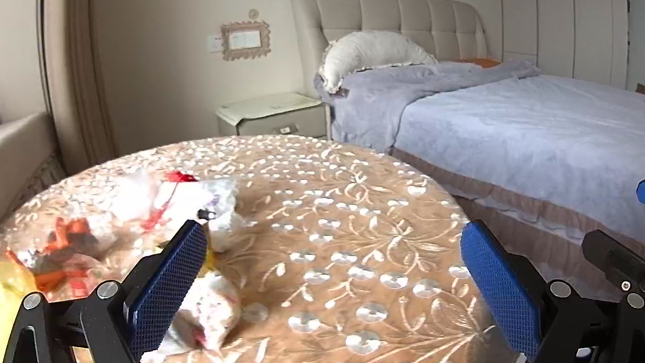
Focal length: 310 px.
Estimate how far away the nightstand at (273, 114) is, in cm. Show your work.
Actual size ~ 55.1 cm
Endpoints: (216, 113), (328, 115)
Apparent size = sqrt((328 - 216)**2 + (115 - 113)**2) = 112 px
Depth = focal length * actual size / apparent size = 310 * 55.1 / 112 = 152.5 cm
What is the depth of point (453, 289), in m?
0.25
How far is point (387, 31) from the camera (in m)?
1.92
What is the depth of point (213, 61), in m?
1.50
